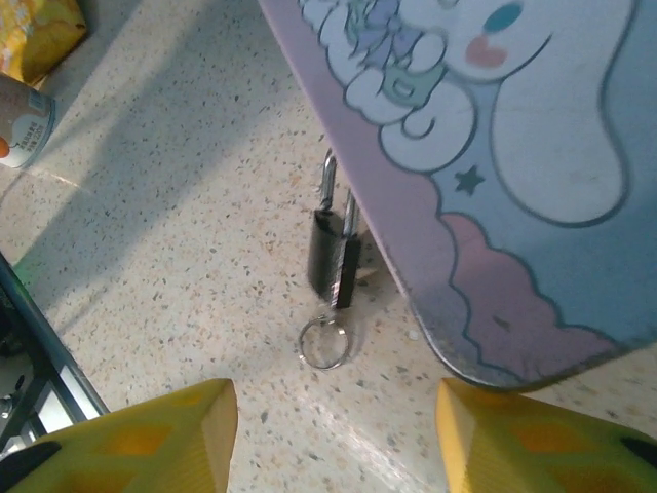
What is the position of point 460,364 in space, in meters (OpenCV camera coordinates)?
(0.024, 0.021, 0.075)

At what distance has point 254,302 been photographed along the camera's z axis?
192 millimetres

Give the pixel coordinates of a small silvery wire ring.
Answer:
(324,342)

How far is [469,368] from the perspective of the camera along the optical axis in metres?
0.074

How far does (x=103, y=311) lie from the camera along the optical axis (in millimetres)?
249

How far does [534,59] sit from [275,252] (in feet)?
0.452

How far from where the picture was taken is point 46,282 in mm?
290

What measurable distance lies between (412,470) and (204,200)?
170mm

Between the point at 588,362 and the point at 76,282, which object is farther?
the point at 76,282

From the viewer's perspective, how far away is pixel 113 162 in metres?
0.286

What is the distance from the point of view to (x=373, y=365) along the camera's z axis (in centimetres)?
15.6

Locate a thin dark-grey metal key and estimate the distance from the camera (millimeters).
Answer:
(346,269), 146 millimeters

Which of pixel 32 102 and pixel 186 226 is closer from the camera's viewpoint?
pixel 186 226

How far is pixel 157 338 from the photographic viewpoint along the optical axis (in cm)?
21.9

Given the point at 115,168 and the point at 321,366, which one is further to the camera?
the point at 115,168

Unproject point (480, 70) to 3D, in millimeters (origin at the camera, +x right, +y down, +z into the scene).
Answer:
(32, -38, 84)

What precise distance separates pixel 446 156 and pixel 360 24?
1.81 inches

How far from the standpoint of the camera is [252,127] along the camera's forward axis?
22.3 centimetres

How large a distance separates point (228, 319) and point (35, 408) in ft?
0.558
